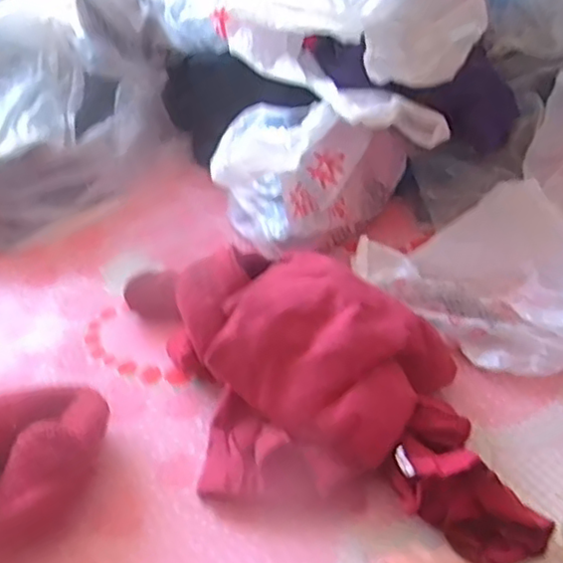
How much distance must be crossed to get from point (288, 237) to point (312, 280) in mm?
155

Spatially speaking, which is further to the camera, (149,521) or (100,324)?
(100,324)

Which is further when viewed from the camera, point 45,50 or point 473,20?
point 45,50

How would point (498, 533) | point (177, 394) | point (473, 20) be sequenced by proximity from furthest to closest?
point (473, 20)
point (177, 394)
point (498, 533)

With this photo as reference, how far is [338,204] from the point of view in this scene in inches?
32.78

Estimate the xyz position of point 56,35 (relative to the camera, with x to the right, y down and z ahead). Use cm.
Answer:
(-33.0, -36.1, 92.7)

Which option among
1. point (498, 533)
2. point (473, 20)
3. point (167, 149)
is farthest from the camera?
point (167, 149)

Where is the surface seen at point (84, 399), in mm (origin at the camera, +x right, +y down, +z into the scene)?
(-187, 111, 619)

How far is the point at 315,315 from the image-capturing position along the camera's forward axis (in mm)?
636

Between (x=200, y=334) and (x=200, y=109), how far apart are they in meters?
0.46

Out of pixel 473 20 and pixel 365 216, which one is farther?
pixel 365 216

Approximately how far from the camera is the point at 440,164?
0.91m

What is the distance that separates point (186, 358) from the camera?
0.69 m

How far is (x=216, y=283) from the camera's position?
656mm

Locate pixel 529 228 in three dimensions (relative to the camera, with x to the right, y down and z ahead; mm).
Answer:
(291, -64, 799)

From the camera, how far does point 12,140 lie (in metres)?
0.82

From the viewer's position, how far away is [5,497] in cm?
55.4

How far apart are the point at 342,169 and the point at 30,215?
416 millimetres

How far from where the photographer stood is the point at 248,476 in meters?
0.61

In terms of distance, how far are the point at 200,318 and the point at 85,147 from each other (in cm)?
36.2

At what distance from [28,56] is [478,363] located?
0.73 m

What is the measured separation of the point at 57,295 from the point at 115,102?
0.30 m

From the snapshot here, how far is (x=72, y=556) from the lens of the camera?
57.5 cm
